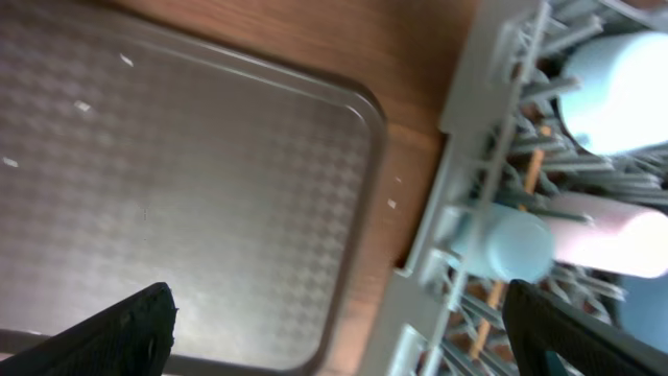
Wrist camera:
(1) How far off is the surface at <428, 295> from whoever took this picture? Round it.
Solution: 0.28 m
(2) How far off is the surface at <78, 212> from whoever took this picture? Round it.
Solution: 0.30 m
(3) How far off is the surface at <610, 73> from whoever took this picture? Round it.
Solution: 0.28 m
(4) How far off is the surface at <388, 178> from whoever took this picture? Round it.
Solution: 0.35 m
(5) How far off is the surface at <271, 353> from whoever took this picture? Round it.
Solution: 0.33 m
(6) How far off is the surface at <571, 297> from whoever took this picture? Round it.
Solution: 0.37 m
